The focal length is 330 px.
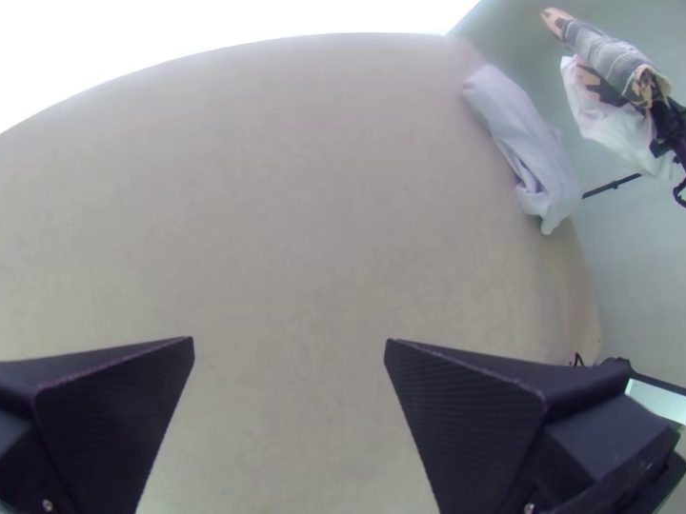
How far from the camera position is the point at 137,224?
239mm

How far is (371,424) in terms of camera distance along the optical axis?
29.7cm

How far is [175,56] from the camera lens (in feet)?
0.929

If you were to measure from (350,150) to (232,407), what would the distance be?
285 millimetres

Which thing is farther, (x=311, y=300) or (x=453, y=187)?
(x=453, y=187)

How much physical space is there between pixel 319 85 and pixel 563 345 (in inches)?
22.87

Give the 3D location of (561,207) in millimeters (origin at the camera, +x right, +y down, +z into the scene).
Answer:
(392, -87, 483)

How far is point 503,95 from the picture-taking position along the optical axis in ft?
1.508

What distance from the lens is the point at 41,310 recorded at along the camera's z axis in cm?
18.5

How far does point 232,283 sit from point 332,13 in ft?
1.864

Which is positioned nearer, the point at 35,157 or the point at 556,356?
the point at 35,157

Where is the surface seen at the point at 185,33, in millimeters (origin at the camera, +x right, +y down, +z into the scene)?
(-175, -273, 293)

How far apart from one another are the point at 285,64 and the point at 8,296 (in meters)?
0.388

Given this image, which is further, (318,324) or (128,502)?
(318,324)

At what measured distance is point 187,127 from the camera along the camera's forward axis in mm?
275

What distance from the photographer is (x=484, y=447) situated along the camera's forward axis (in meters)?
0.059

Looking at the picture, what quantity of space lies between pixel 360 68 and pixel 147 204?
325 mm

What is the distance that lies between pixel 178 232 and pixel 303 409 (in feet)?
0.631

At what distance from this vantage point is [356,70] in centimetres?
38.9

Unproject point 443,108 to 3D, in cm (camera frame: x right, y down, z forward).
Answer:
(16.0, -22.2, 44.9)

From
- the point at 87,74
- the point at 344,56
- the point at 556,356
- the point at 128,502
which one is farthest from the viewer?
the point at 556,356

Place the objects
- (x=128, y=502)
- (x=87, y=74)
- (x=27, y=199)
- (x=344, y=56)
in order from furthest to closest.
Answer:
(x=344, y=56) → (x=87, y=74) → (x=27, y=199) → (x=128, y=502)

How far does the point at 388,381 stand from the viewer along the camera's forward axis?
12.39 inches
